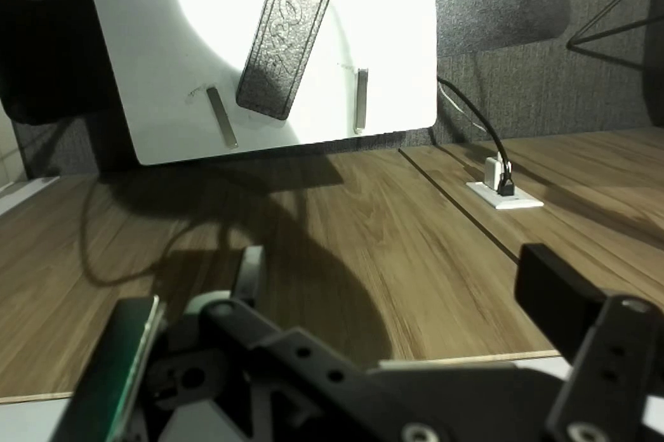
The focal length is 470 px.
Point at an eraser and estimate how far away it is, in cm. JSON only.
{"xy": [285, 49], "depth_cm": 40.7}
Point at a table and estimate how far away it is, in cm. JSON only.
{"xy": [158, 94], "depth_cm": 44.6}
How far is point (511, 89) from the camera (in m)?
1.232
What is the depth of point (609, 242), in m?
0.661
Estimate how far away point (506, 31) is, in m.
0.476
